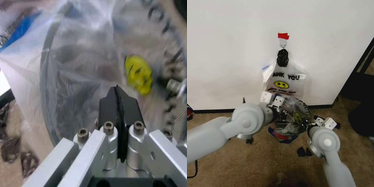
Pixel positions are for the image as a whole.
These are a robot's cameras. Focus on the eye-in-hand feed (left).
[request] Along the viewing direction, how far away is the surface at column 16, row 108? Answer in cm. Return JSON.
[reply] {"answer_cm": 52.1}
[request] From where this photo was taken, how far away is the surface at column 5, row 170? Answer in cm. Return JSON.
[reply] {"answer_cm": 47.1}
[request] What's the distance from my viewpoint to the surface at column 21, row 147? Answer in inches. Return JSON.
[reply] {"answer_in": 19.4}
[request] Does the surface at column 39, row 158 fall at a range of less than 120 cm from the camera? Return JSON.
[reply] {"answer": true}
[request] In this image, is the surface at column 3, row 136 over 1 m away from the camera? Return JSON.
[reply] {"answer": false}
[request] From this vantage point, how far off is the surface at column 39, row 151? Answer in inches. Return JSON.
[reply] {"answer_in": 19.2}
